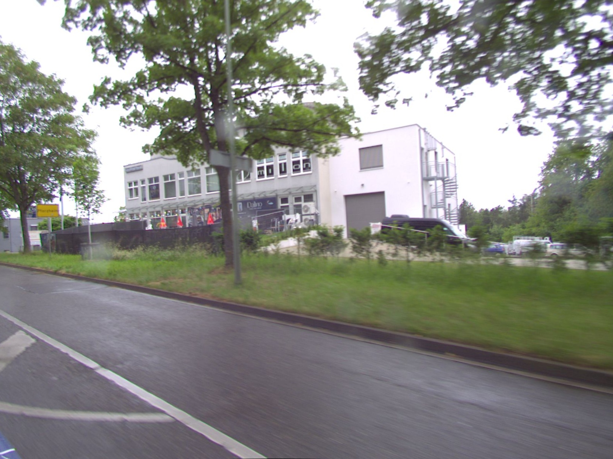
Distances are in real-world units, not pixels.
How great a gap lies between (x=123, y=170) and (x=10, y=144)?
1851cm

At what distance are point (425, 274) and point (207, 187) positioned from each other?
30.1 meters

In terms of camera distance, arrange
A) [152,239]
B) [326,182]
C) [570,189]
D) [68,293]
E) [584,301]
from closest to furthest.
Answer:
1. [584,301]
2. [68,293]
3. [152,239]
4. [326,182]
5. [570,189]

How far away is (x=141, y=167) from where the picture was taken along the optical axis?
1603 inches

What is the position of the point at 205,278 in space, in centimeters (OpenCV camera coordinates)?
(-281, 132, 1036)

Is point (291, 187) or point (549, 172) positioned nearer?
point (291, 187)

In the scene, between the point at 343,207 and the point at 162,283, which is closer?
the point at 162,283

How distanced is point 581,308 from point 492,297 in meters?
1.15

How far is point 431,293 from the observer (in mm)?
7000

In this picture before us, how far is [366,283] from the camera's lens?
8.58 m

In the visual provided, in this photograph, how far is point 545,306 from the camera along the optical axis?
5994mm

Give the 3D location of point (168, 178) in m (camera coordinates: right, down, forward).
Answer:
(-14.46, -5.23, 38.91)

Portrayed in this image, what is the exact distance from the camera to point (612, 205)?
181ft

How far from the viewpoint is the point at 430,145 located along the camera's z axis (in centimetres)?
3004

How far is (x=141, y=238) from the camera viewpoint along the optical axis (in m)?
23.9

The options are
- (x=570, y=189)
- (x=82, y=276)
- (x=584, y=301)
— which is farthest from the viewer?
(x=570, y=189)

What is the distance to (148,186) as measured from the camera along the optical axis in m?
40.5

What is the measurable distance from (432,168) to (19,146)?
3046 centimetres

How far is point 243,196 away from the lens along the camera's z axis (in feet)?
111

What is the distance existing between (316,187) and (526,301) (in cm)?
2455

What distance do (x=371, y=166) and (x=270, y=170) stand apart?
515 inches

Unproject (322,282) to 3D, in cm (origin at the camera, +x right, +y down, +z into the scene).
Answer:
(36, 117, 875)

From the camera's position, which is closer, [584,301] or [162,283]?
[584,301]
